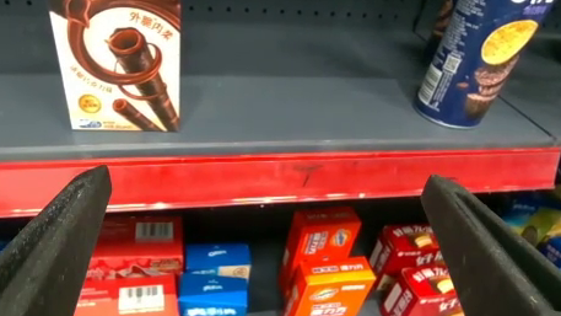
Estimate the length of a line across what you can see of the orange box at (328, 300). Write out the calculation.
True size: about 11.6 cm
Edges: (287, 305), (365, 297)
Size in pixels = sqrt((365 - 287)^2 + (305 - 297)^2) = 78 px
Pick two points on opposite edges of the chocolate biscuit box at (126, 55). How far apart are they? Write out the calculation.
True size: about 8.4 cm
Edges: (58, 55), (178, 55)
Size in pixels = 178 - 58 = 120 px
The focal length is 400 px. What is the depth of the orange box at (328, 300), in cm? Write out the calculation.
Depth = focal length * true size / size in pixels = 400 * 11.6 / 78 = 59.5 cm
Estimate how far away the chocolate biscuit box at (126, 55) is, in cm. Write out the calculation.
Depth = focal length * true size / size in pixels = 400 * 8.4 / 120 = 28.0 cm
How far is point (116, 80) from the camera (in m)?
0.292
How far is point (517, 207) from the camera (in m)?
0.753
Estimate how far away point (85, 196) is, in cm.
10.7
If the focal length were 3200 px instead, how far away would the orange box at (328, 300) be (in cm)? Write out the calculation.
Depth = focal length * true size / size in pixels = 3200 * 11.6 / 78 = 475.9 cm
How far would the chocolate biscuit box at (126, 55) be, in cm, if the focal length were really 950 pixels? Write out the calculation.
Depth = focal length * true size / size in pixels = 950 * 8.4 / 120 = 66.5 cm
